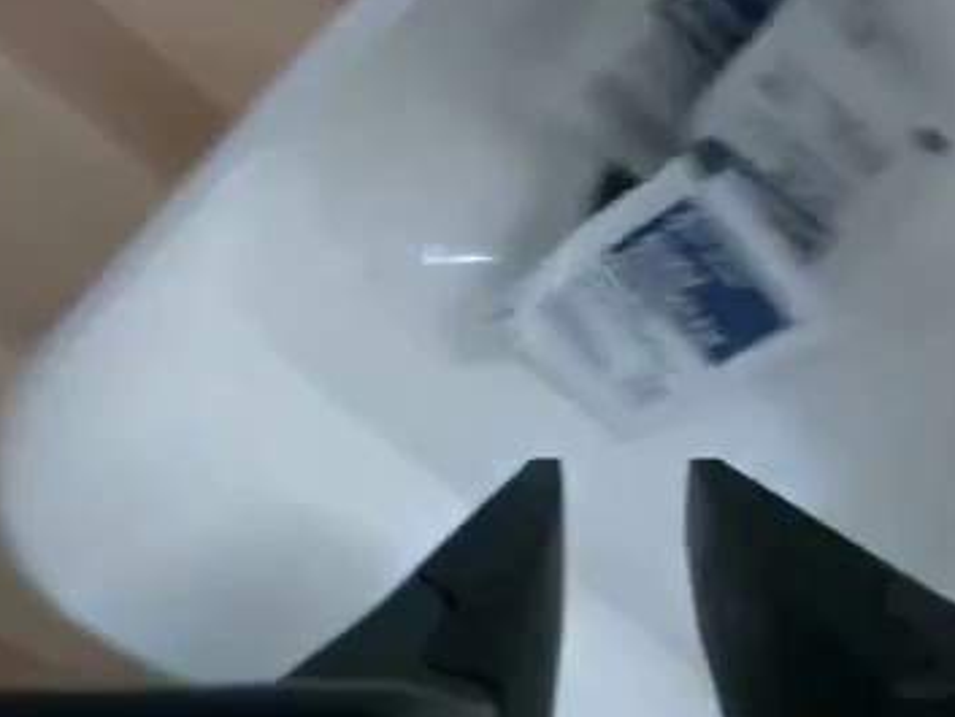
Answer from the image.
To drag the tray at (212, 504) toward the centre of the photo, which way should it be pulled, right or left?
right

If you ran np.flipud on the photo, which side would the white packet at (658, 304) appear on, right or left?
right

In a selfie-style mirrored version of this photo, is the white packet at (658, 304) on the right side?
no

